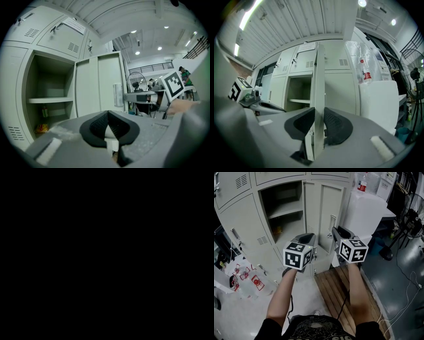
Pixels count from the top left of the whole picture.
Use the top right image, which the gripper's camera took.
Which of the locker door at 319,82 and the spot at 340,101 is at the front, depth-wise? The locker door at 319,82
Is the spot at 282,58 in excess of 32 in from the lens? No
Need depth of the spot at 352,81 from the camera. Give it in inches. 12 in
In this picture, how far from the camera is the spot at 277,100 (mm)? 373 mm
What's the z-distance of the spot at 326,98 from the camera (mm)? 314 mm
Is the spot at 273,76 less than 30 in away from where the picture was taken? Yes
